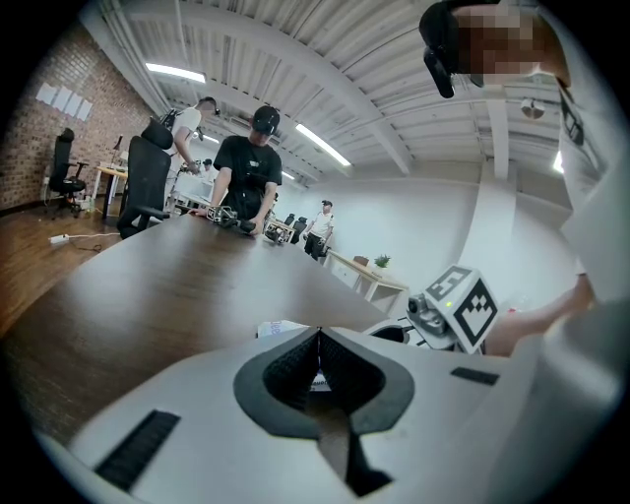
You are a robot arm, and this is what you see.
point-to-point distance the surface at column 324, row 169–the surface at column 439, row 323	5.20 m
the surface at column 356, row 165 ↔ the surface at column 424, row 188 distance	1.97 m
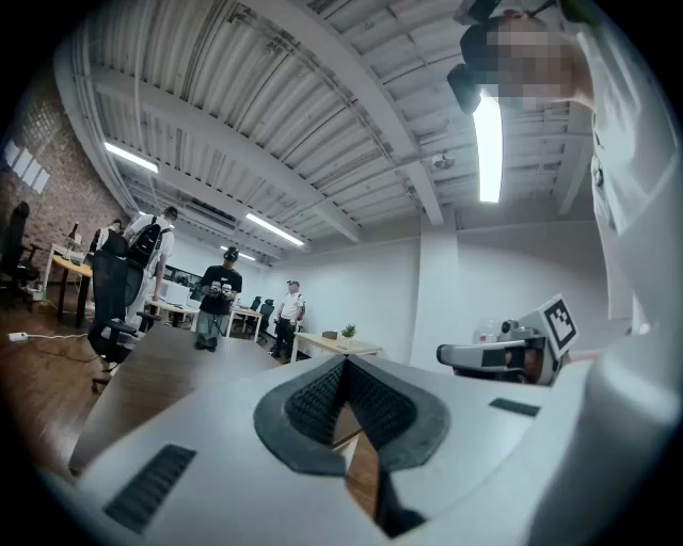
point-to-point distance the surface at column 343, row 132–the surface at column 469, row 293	2.55 m
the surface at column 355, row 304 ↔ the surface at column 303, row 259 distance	2.14 m
